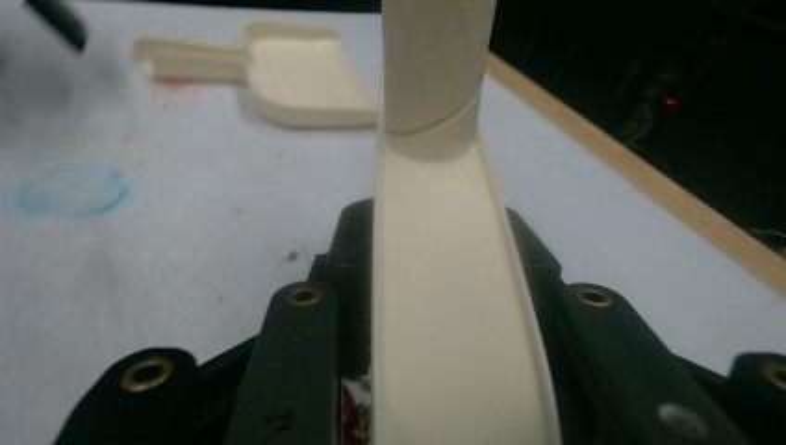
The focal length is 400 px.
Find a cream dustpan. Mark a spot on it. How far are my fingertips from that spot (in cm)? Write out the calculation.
Where the fingertips would meet: pixel (424, 245), depth ~ 11.2 cm
Cream dustpan: pixel (290, 62), depth ~ 38.1 cm
Ahead = object depth - fingertip depth = 38.1 - 11.2 = 26.9 cm
Right of the fingertips ~ -10.6 cm
Down from the fingertips ~ -15.8 cm
Total distance = sqrt(ahead**2 + right**2 + down**2) = sqrt(26.9**2 + (-10.6)**2 + (-15.8)**2) = 32.9 cm
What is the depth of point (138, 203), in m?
0.219
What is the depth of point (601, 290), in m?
0.073
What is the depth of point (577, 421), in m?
0.062
